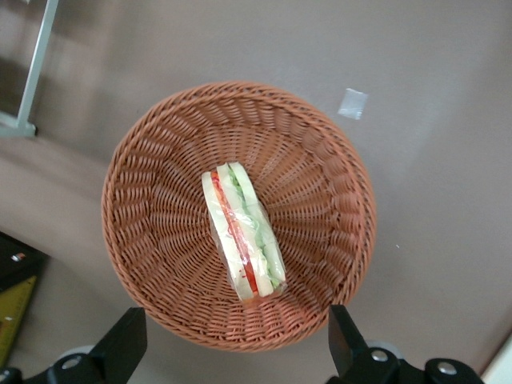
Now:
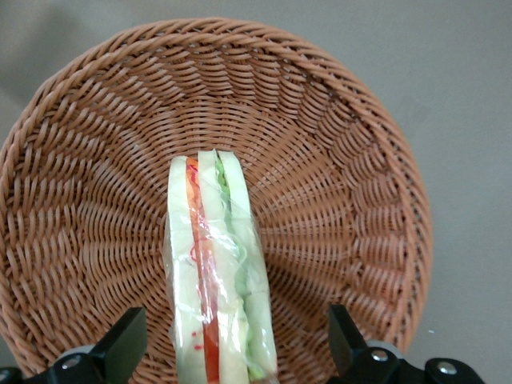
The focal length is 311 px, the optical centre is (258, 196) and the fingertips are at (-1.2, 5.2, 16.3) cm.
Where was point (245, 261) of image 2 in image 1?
[258, 228]
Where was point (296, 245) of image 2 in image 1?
[293, 210]
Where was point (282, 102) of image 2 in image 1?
[261, 120]
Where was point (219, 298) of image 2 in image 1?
[249, 250]
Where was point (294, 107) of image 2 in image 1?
[270, 122]
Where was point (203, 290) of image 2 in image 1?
[239, 249]
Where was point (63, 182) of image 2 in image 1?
[146, 174]
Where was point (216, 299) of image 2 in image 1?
[247, 252]
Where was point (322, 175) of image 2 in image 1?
[299, 161]
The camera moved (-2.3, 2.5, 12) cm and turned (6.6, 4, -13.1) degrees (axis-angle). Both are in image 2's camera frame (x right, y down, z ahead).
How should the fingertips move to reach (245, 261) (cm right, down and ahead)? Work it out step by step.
Match in image 1: (258, 228)
Lens distortion: small
Without the rotation = (258, 228) rotated by (-6.6, -4, 13.1) degrees = (225, 261)
Disparity in x = 225 − 245 = -20 px
Pixels from centre = 225 − 258 = -33 px
Depth = (focal length × move right − pixels from centre × move ahead) ÷ disparity = (311 × (-2.3) − (-33) × 12) ÷ (-20) = (-715.3 − (-396)) ÷ (-20) = -319.3 ÷ (-20) = 16.0 cm
Right of the camera = (x − centre x) × depth ÷ focal length = (245 − 258) × 16.0 ÷ 311 = -0.7 cm
Down from the camera = (y − centre y) × depth ÷ focal length = (261 − 196) × 16.0 ÷ 311 = 3.3 cm
Offset = (right, down, depth) − fingertips = (-0.7, 3.3, 16.0) − (-1.2, 5.2, 16.3) = (0.5, -1.9, -0.3) cm
If I closed now, would that point be between the fingertips? no
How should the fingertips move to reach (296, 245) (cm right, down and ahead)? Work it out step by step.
Match in image 1: (293, 210)
Lens distortion: small
Without the rotation = (293, 210) rotated by (-6.6, -4, 13.1) degrees = (263, 251)
Disparity in x = 263 − 296 = -33 px
Pixels from centre = 263 − 258 = 5 px
Depth = (focal length × move right − pixels from centre × move ahead) ÷ disparity = (311 × (-2.3) − 5 × 12) ÷ (-33) = (-715.3 − 60) ÷ (-33) = -775.3 ÷ (-33) = 23.5 cm
Right of the camera = (x − centre x) × depth ÷ focal length = (296 − 258) × 23.5 ÷ 311 = 2.9 cm
Down from the camera = (y − centre y) × depth ÷ focal length = (245 − 196) × 23.5 ÷ 311 = 3.7 cm
Offset = (right, down, depth) − fingertips = (2.9, 3.7, 23.5) − (-1.2, 5.2, 16.3) = (4.1, -1.5, 7.2) cm
If I closed now, would that point be between the fingertips? no
